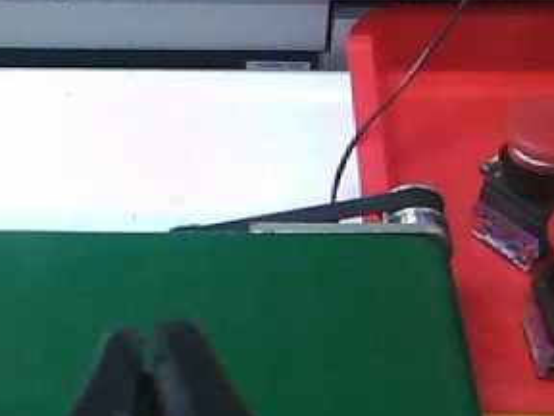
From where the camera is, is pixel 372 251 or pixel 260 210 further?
pixel 260 210

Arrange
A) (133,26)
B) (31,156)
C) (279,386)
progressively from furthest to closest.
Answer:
(133,26)
(31,156)
(279,386)

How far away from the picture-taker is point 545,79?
55.9cm

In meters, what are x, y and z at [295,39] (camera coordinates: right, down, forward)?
(0.011, -0.099, 0.561)

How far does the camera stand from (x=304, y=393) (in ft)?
1.113

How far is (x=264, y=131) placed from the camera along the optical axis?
0.529 m

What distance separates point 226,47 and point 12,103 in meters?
0.132

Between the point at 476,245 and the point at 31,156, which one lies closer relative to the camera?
the point at 476,245

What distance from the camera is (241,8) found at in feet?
1.769

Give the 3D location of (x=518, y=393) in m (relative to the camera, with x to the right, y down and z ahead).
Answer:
(0.091, 0.070, 0.388)

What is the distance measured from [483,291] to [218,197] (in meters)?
0.136

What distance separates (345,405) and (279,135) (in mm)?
219

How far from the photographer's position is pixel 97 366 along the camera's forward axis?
100mm

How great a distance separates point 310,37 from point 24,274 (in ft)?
0.853

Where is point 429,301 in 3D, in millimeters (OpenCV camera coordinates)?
(56, 34, 367)

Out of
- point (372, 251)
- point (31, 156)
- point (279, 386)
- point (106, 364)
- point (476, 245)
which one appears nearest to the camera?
point (106, 364)

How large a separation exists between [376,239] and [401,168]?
132 millimetres

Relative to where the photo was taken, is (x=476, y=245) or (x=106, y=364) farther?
(x=476, y=245)

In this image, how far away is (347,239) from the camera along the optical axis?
0.384m

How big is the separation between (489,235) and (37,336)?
229 mm

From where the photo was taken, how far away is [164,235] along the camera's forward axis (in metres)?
0.382

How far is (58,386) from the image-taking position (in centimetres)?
33.6

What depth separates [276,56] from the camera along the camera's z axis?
57.3 cm
